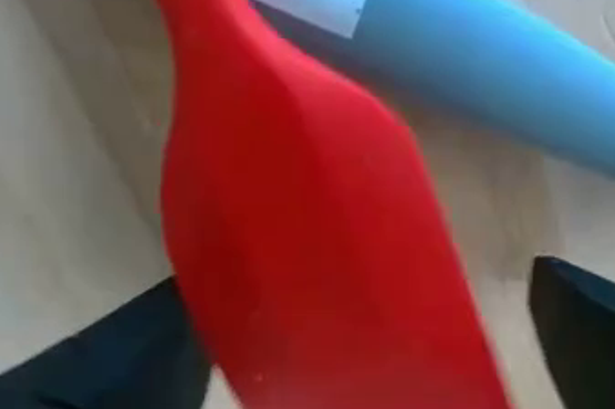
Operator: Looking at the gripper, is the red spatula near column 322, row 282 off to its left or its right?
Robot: left
